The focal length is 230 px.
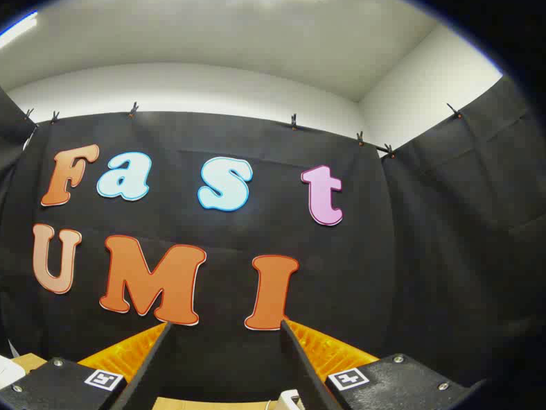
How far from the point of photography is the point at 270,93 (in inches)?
104.83

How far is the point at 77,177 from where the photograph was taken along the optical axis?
66.1 cm

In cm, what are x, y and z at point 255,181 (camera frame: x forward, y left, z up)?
(87.3, 6.8, 10.6)

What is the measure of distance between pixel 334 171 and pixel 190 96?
2019mm

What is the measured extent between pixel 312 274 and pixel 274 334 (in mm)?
284

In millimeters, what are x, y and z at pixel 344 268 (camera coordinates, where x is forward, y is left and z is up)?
(830, -296, -279)

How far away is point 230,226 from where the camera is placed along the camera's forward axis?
76.1 cm

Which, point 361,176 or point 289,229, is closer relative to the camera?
point 289,229

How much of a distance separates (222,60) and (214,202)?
10.208 feet

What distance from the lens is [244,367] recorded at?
58.4cm

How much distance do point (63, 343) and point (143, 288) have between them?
54.4 centimetres

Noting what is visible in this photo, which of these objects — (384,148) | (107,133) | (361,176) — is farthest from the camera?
(384,148)

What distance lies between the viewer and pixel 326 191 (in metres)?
0.957

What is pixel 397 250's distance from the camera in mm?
962

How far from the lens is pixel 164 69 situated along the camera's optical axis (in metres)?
2.116

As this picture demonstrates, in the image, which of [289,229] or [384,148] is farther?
[384,148]

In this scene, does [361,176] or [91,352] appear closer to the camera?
[91,352]

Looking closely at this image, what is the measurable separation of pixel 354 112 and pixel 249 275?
3.513 m

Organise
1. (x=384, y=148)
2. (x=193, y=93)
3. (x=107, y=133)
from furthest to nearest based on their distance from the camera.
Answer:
(x=193, y=93) → (x=384, y=148) → (x=107, y=133)

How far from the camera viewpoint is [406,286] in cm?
82.7

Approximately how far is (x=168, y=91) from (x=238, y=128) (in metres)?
1.795

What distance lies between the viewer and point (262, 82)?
2.702 meters

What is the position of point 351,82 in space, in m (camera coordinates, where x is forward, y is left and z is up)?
(2.906, -1.386, 2.236)
